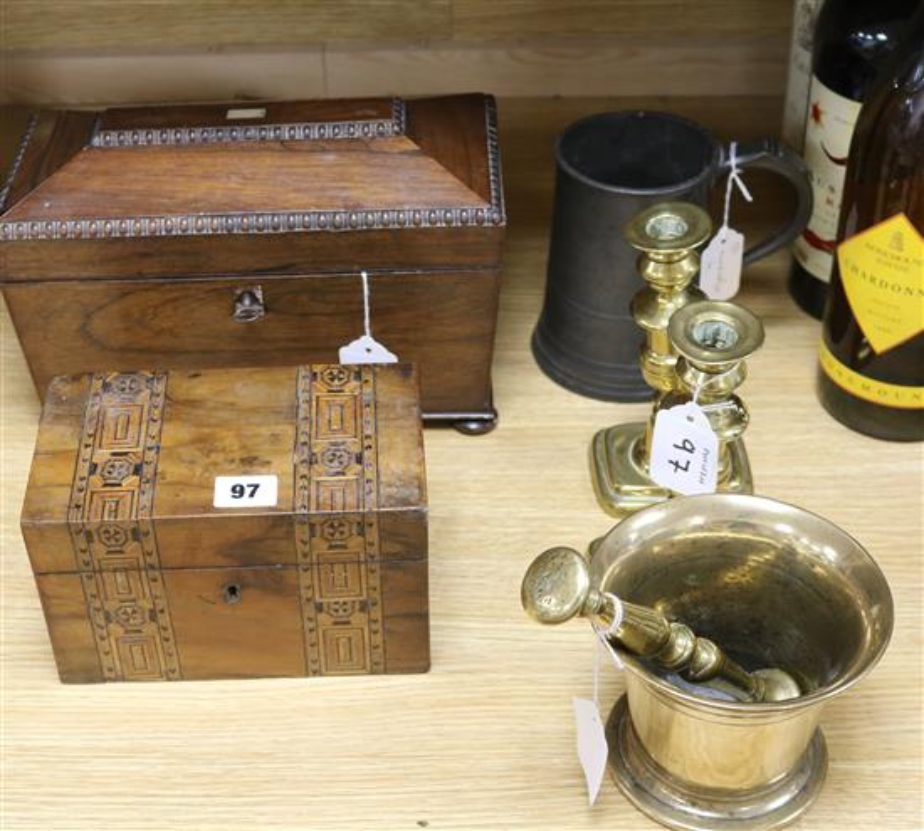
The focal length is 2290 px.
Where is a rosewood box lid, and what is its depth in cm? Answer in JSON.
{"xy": [207, 435], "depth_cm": 118.1}
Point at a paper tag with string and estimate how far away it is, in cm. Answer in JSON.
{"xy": [592, 716], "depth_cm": 112.6}
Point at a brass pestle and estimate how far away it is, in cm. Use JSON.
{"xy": [642, 628], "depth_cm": 107.9}
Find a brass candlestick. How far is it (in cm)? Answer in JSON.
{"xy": [659, 356], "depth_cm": 125.8}
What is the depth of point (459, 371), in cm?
133.0
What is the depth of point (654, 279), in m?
1.232
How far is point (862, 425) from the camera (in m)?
1.351
